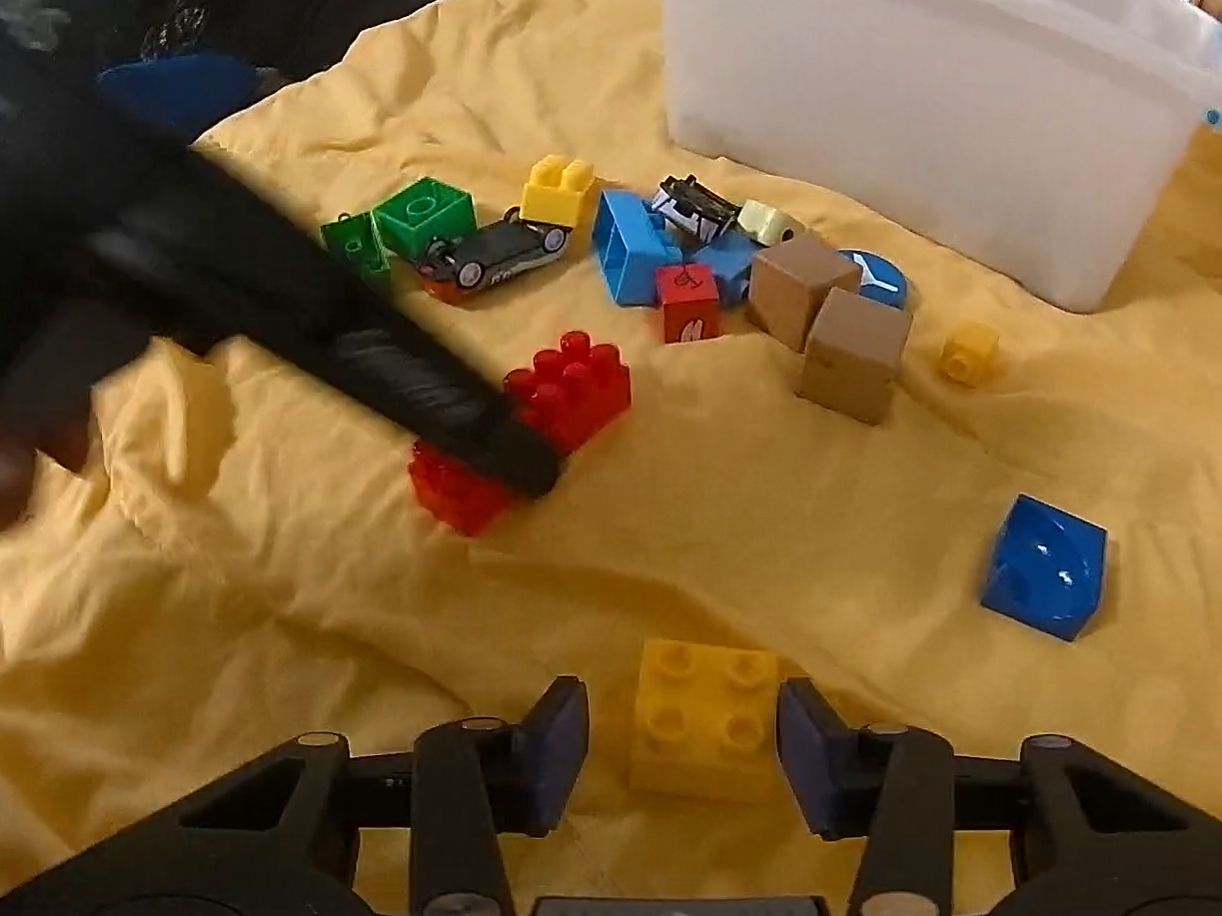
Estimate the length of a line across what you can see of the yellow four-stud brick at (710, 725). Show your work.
Actual span ~ 3.5 cm
Edges: (702, 802), (720, 645)
Span in pixels = sqrt((720 - 702)**2 + (802 - 645)**2) = 158 px
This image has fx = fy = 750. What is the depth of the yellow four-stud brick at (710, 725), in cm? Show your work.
Depth = focal length * actual span / span in pixels = 750 * 3.5 / 158 = 16.6 cm
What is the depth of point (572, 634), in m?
0.183
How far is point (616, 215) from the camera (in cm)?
25.8
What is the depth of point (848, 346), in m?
0.220
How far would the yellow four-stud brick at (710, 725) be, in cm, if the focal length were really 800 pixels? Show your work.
Depth = focal length * actual span / span in pixels = 800 * 3.5 / 158 = 17.7 cm
